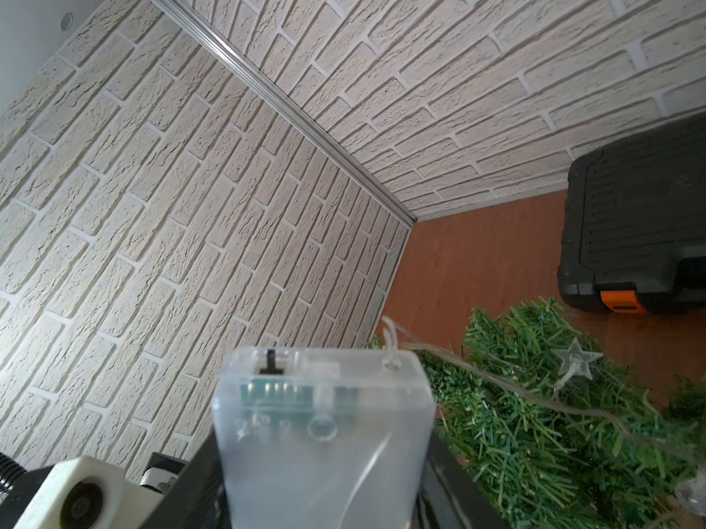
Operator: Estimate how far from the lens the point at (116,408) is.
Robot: 59.9 cm
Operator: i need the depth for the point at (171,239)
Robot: 66.8 cm
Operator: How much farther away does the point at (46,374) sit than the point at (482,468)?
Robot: 29.8 cm
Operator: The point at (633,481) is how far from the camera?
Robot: 26.0 cm
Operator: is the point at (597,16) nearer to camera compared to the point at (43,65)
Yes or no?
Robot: yes
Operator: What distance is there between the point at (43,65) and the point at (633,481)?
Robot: 101.9 cm
